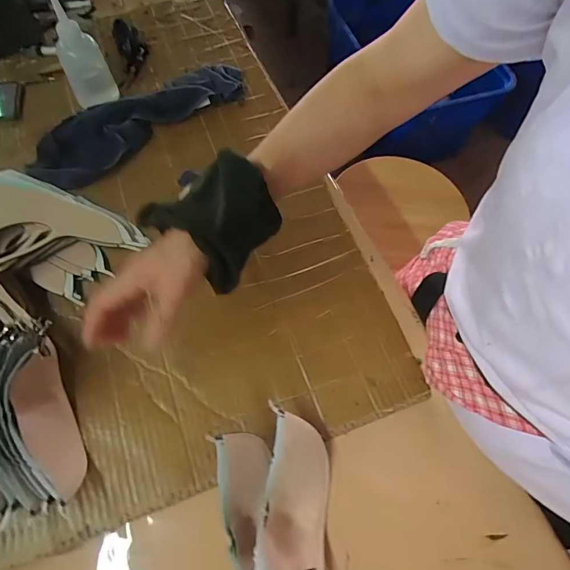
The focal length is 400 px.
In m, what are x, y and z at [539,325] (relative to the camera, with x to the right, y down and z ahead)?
(0.152, 0.024, 0.239)

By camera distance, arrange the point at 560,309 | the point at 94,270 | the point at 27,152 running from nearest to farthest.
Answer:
the point at 560,309
the point at 94,270
the point at 27,152

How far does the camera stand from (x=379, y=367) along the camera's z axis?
18.71 inches

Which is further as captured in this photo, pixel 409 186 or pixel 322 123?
pixel 409 186

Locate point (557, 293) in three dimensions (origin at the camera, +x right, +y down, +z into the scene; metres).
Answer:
(0.146, 0.005, 0.215)

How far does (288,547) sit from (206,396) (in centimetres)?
17.4

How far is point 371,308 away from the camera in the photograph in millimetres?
508

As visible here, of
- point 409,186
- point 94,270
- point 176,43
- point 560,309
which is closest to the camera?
point 560,309

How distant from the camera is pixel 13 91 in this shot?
640mm

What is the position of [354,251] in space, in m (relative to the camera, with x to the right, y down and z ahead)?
(0.093, -0.045, 0.540)

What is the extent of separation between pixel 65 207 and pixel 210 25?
0.45m

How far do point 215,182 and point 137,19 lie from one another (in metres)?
0.61

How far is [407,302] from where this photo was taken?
0.52m

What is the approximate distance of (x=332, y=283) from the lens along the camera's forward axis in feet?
1.71

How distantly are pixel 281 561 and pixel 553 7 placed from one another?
0.46 meters

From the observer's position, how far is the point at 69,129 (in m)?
0.59

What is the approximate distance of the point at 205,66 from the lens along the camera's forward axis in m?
0.68

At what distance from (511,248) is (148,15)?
78.9 cm

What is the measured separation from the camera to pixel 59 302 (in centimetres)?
49.8

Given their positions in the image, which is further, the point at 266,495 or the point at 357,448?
the point at 357,448

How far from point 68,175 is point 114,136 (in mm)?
93

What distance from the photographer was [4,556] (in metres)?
0.38

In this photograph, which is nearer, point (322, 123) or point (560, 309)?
point (560, 309)
